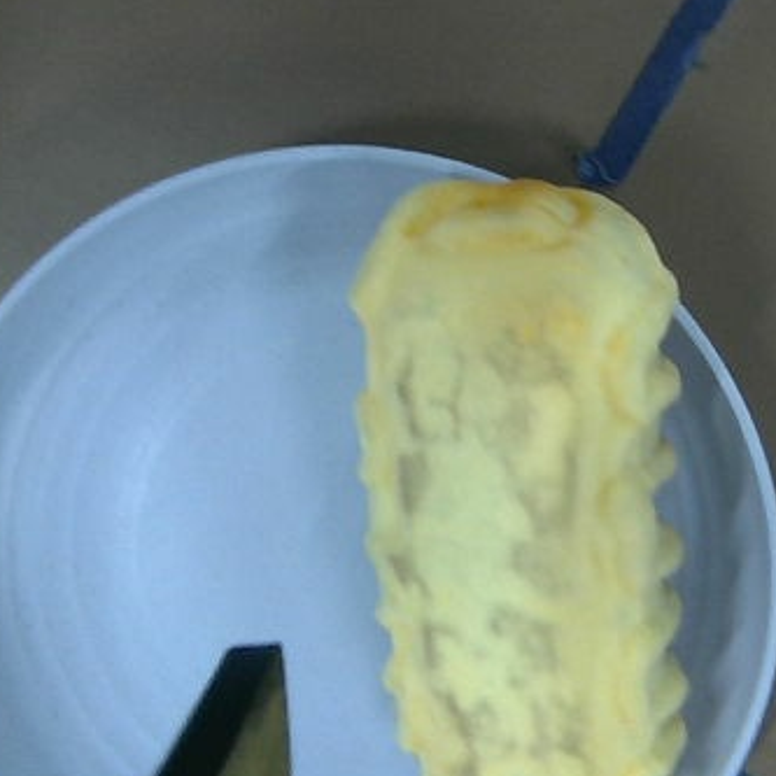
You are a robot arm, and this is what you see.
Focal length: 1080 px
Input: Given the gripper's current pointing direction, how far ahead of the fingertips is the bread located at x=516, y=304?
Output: 4.7 cm
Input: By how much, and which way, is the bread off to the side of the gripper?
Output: Left 1.4 cm
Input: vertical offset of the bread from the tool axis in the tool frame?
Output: Up 4.6 cm
